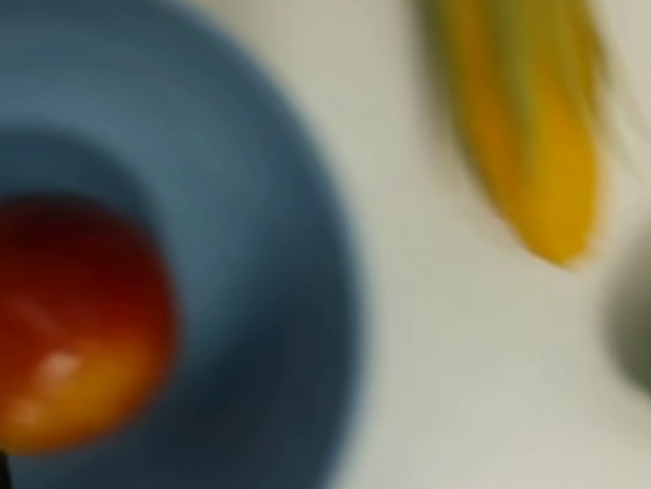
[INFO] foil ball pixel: not in the image
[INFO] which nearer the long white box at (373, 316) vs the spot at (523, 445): not in view
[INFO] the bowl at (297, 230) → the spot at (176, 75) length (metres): 0.06
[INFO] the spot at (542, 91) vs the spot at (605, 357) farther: spot at (605, 357)
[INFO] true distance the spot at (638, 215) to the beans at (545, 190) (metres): no beans in this image
